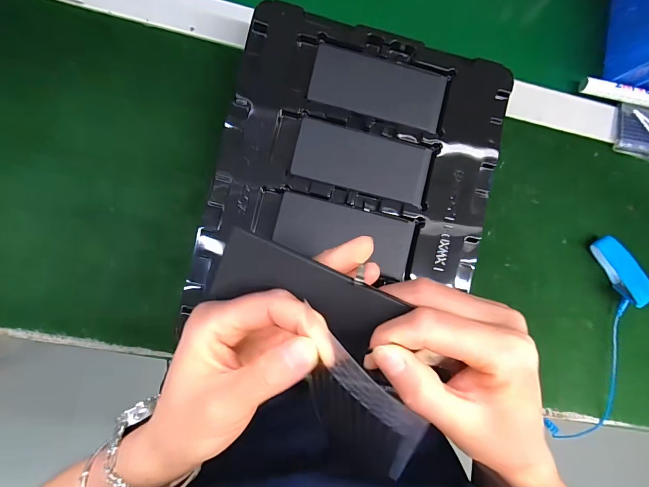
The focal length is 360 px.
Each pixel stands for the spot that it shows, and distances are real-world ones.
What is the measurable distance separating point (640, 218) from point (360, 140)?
1.080 feet

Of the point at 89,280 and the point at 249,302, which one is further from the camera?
the point at 89,280

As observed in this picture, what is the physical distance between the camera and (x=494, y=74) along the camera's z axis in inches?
11.73

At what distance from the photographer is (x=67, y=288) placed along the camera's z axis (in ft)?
1.058

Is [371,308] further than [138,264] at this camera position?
No

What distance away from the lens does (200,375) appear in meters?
0.183

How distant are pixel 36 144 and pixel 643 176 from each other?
613 millimetres

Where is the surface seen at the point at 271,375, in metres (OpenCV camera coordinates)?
(-0.024, 0.061, 0.167)

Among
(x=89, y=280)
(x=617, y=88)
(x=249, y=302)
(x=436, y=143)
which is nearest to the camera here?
(x=249, y=302)

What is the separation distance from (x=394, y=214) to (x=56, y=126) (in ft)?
1.020

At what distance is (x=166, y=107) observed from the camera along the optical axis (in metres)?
0.340

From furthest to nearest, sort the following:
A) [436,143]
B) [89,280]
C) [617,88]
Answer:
[617,88] → [89,280] → [436,143]

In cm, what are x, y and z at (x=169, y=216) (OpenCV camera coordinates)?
(-14.5, -2.5, 33.6)

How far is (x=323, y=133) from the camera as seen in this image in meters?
0.290

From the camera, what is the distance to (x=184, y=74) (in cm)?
34.1

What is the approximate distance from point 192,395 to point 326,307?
3.18 inches

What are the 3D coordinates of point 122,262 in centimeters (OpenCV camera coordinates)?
(-18.7, 1.8, 33.1)

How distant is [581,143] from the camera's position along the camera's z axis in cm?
38.4

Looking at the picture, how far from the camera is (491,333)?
16.9cm

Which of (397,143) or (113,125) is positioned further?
(113,125)

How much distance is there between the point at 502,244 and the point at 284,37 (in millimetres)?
282

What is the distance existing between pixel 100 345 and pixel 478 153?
1.195 feet

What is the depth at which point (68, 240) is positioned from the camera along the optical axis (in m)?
0.324
